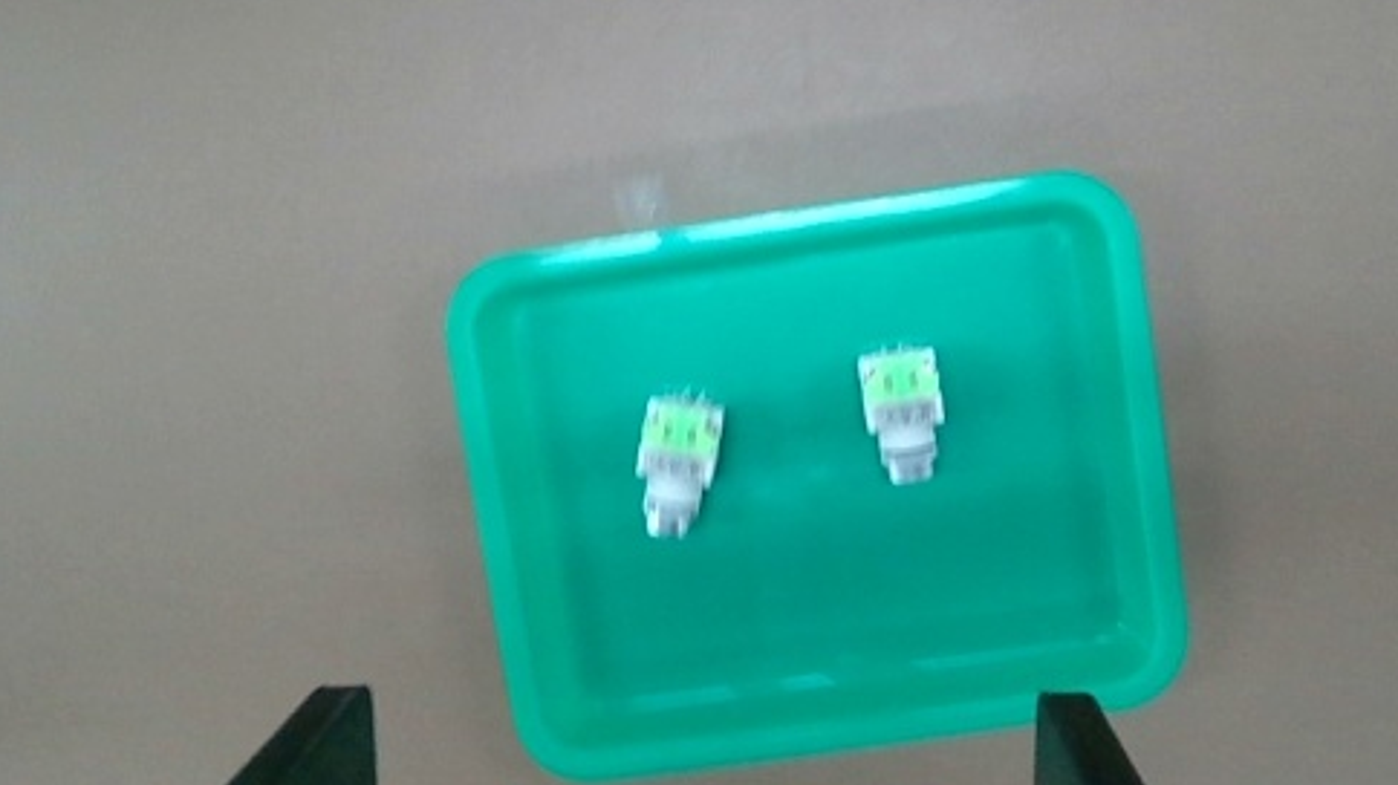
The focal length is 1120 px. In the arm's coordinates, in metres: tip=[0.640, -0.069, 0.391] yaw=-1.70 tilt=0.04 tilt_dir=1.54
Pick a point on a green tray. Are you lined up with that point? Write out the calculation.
Green tray: pixel (801, 737)
Where the gripper would land: (790, 345)
Gap right in the picture ≈ 0.004 m
Gap up in the picture ≈ -0.190 m
Picture right, in the arm's axes = (cos(yaw), sin(yaw)) = (cos(-1.70), sin(-1.70)) = (-0.129, -0.992)
Picture up, in the arm's axes = (-sin(yaw), cos(yaw)) = (0.992, -0.129)
Move = gap right × picture right + gap up × picture up = 0.004 × (-0.129, -0.992) + (-0.190) × (0.992, -0.129) = (-0.189, 0.021) m
Target = tip + move = (0.640, -0.069) + (-0.189, 0.021) = (0.451, -0.048) m
Distance to move = √((-0.189)² + 0.021²) = 0.190 m
Lined up (within 0.02 m)? 0.190 ≥ 0.02, so no
